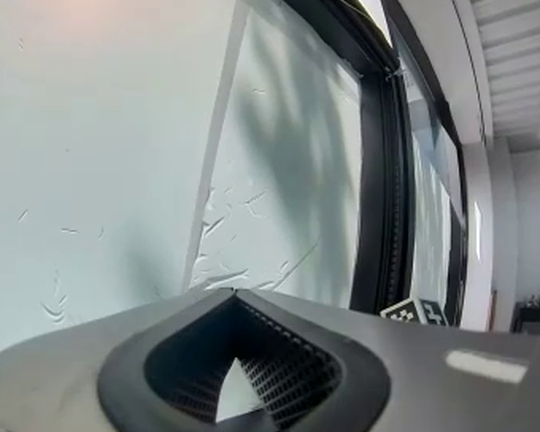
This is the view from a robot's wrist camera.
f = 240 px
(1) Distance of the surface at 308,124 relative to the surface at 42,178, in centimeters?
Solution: It's about 39.6 cm.
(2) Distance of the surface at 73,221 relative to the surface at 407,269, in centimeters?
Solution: It's about 56.6 cm.
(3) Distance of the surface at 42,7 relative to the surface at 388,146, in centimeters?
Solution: It's about 63.7 cm.
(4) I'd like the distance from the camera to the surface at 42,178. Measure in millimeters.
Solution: I'd estimate 148 mm.
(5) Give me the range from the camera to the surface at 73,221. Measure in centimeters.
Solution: Around 17.1 cm.
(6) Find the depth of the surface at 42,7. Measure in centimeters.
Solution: Close to 11.4 cm.
